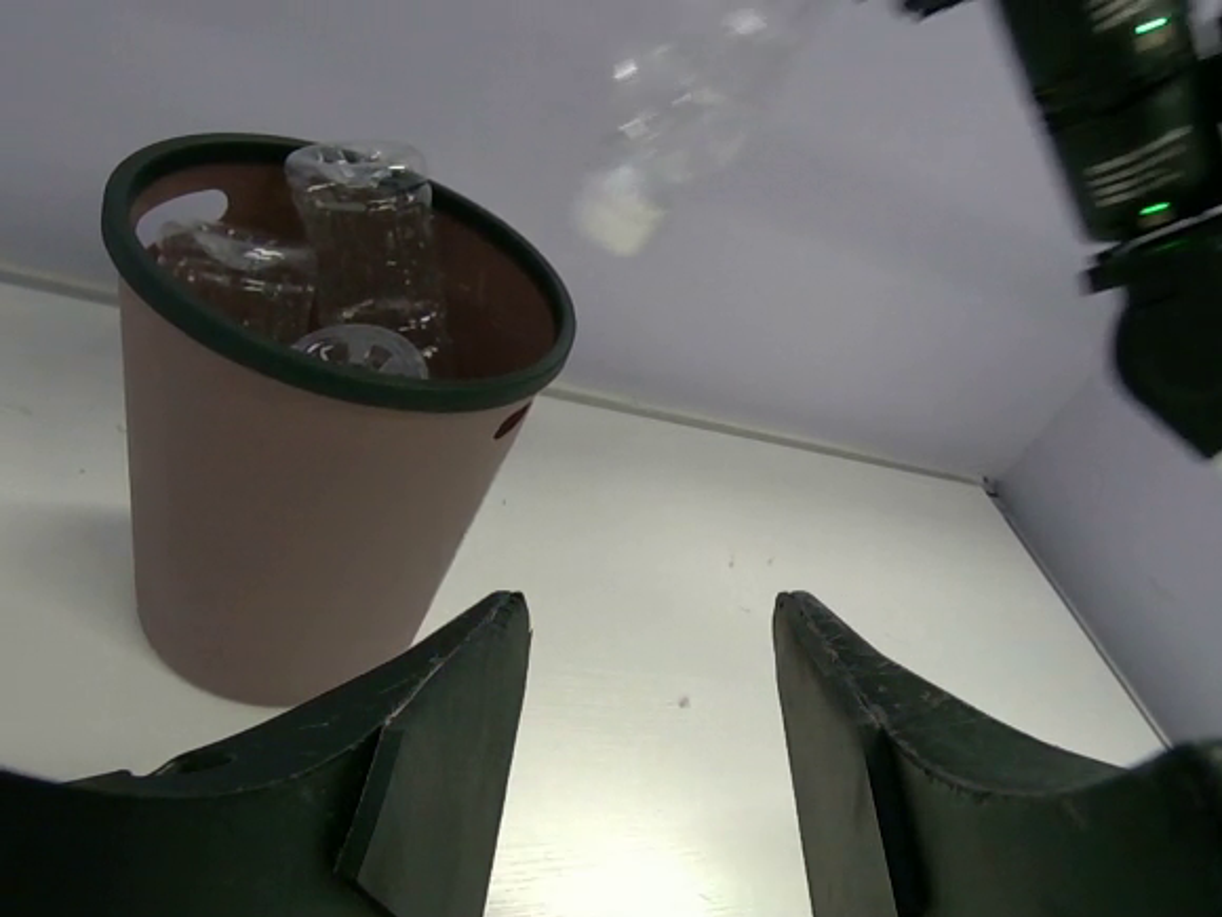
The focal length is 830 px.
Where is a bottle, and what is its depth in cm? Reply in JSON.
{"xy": [690, 95], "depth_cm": 67.0}
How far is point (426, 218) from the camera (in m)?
0.421
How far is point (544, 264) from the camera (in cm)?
42.6
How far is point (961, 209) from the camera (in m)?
0.813
